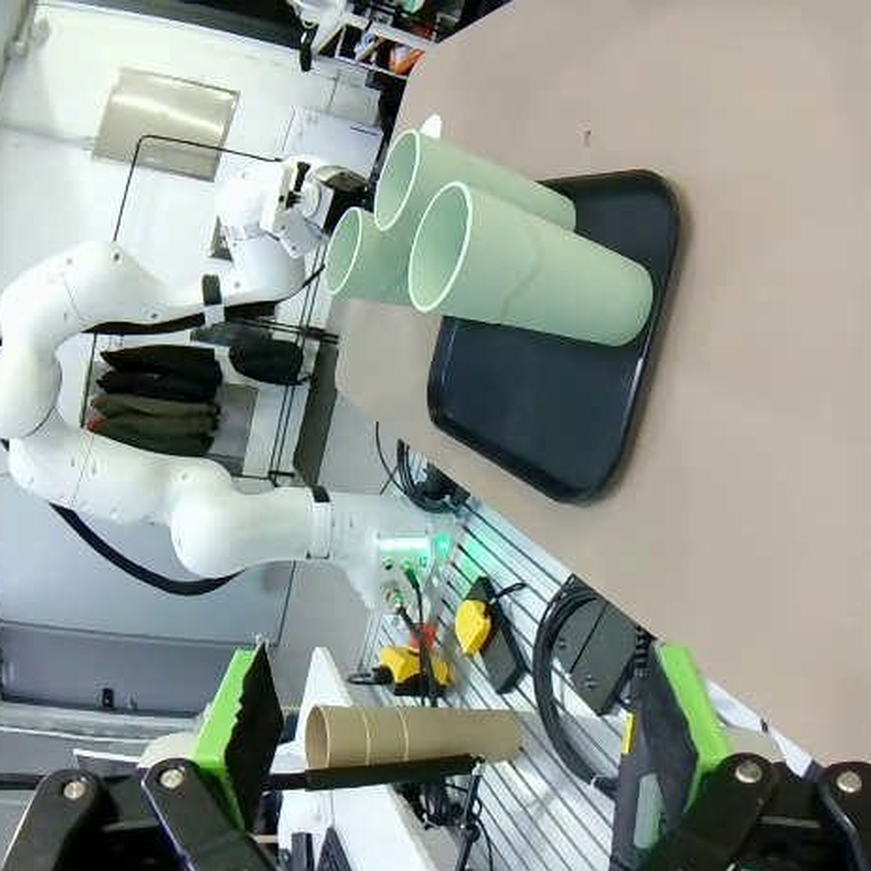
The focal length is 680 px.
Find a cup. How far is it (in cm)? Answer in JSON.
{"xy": [491, 262], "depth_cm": 39.7}
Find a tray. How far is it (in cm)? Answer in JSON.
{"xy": [538, 403], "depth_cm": 58.1}
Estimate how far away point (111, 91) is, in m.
3.448
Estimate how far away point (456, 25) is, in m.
2.688
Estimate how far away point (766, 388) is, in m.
0.370
